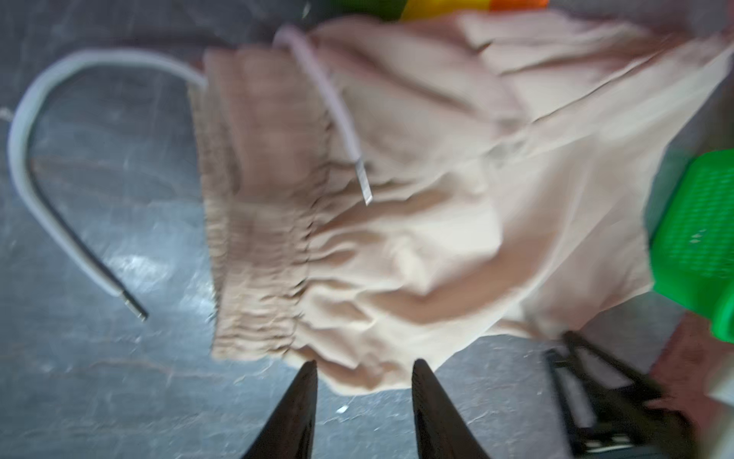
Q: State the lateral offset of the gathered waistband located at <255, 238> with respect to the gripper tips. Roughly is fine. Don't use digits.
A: Left: five centimetres
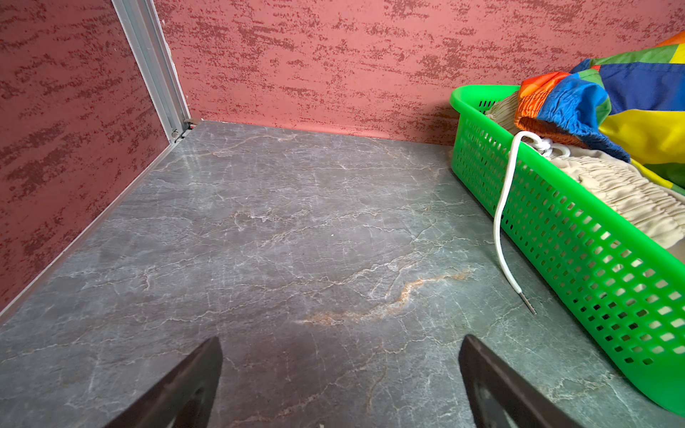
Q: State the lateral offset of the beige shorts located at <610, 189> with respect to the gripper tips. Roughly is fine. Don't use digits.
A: Right: twenty-two centimetres
